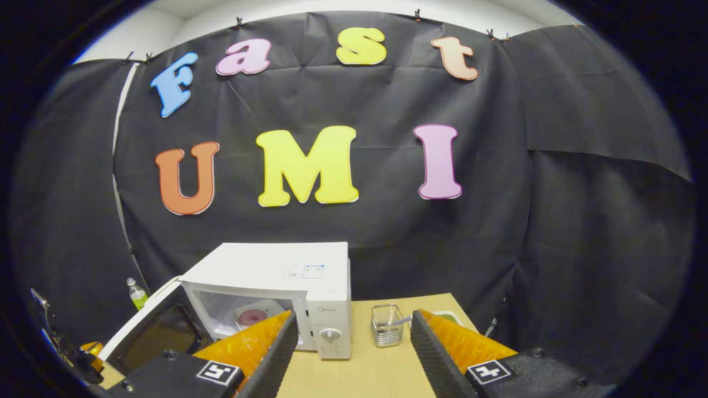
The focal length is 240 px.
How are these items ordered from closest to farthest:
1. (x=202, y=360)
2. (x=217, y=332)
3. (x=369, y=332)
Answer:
(x=202, y=360) → (x=217, y=332) → (x=369, y=332)

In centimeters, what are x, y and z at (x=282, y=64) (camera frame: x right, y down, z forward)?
(-26.7, -61.2, 71.6)

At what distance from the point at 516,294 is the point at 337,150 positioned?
3.656 feet

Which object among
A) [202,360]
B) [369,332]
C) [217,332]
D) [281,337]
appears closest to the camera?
[202,360]

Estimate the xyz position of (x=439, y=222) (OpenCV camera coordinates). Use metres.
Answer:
(0.326, 0.095, 0.823)

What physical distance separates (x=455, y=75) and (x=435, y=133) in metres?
0.322

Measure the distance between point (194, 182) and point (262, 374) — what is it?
0.884 meters

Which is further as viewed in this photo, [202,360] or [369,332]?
[369,332]

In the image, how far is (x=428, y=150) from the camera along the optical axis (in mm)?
786

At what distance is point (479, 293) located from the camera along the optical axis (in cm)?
86.8

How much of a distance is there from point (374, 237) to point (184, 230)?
77.6cm

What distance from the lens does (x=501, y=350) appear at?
2.67 inches

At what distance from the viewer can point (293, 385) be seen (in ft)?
1.090

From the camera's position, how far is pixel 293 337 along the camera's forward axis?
0.381 feet

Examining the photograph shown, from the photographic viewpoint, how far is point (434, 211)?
81.8cm

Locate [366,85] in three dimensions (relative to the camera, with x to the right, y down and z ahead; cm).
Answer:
(5.1, -48.5, 75.9)

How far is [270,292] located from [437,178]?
0.691 meters

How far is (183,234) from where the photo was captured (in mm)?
739

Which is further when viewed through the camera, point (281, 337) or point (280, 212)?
point (280, 212)

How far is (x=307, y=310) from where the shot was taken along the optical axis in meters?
0.415

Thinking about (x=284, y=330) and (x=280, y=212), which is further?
(x=280, y=212)

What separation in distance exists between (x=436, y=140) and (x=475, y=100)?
0.283 metres

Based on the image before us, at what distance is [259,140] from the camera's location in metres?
0.757
